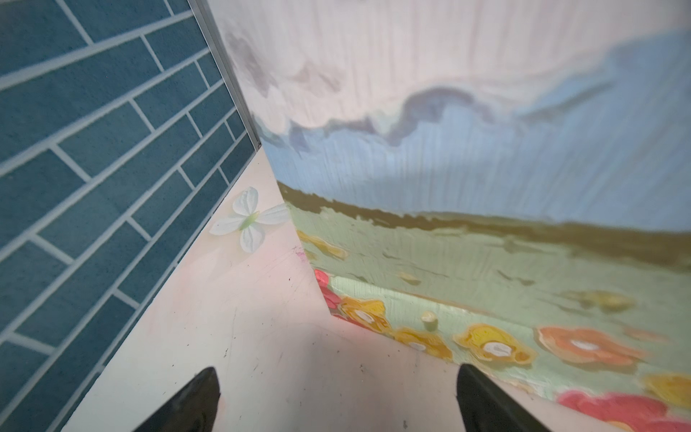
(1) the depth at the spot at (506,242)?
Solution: 2.9in
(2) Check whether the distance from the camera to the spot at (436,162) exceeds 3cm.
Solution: Yes
